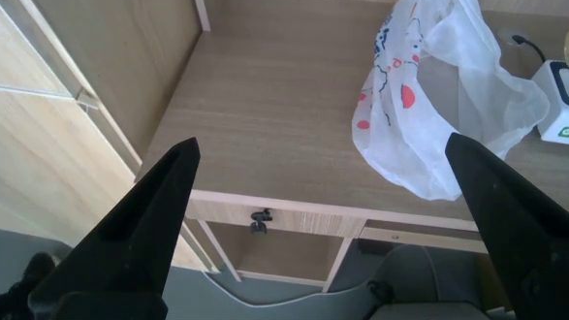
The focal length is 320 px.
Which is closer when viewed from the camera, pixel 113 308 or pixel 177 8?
pixel 113 308

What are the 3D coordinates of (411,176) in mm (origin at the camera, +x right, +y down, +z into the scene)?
(144, 19, 365)

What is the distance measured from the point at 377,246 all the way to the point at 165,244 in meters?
1.035

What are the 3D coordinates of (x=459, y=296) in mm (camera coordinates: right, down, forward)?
(524, 408, 950)

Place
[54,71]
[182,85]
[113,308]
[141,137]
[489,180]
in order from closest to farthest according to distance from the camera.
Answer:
[113,308]
[489,180]
[54,71]
[141,137]
[182,85]

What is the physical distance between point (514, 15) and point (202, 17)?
587mm

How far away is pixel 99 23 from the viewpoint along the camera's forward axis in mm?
345

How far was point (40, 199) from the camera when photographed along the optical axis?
0.642m

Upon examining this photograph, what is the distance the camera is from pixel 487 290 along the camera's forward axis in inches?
35.95

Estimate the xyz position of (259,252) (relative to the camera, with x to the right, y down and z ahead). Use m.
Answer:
(-0.073, 0.263, 0.914)

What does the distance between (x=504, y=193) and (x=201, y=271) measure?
3.368 feet

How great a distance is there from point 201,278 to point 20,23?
86.5 cm

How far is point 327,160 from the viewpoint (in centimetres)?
42.1

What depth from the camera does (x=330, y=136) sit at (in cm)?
44.3

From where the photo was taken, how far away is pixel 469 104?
46.2 centimetres

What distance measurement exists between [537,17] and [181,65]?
0.666 meters

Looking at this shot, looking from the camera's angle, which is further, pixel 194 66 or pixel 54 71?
pixel 194 66

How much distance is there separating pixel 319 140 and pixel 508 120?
0.801 ft

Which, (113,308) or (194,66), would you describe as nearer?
(113,308)

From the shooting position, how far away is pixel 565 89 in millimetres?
412

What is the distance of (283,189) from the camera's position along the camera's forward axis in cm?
39.6

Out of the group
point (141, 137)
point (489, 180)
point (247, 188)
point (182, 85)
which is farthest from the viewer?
point (182, 85)

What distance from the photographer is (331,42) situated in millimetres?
559
